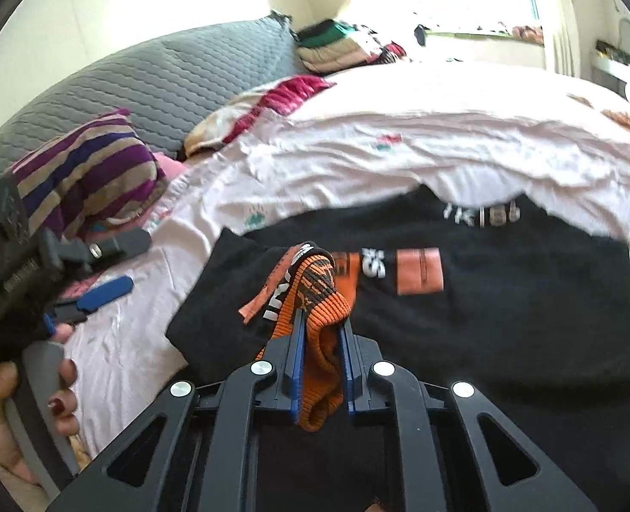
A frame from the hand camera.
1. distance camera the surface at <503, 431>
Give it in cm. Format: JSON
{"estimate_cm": 4.1}
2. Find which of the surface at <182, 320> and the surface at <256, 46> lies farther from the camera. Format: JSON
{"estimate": "surface at <256, 46>"}
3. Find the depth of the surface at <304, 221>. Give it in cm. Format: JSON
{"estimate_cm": 31.0}
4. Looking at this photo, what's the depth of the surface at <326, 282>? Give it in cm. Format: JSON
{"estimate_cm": 12.2}
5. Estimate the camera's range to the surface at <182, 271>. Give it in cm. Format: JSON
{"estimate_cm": 34.0}
